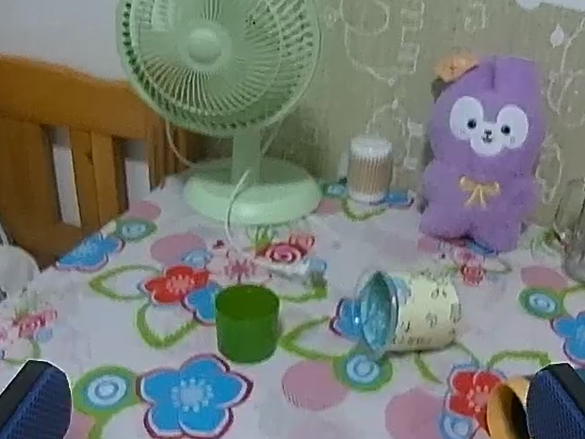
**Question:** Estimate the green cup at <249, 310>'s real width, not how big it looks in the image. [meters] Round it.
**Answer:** Something like 0.05 meters.

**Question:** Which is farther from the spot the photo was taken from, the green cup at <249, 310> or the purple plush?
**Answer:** Farther: the purple plush

